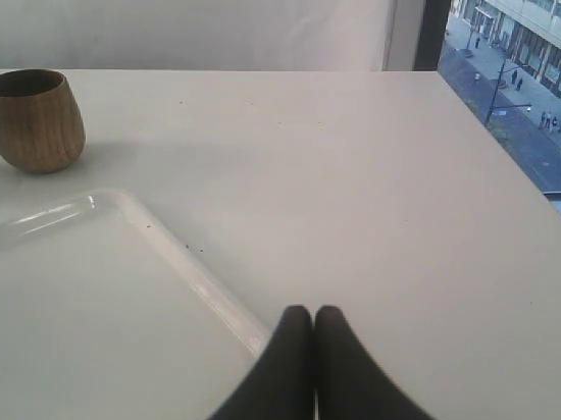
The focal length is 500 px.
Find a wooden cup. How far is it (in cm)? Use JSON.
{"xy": [34, 117], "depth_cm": 42.0}
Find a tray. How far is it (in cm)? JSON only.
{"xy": [78, 306], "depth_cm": 32.6}
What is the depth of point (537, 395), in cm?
28.0
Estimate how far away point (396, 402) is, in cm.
7.6
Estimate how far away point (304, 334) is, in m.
0.100
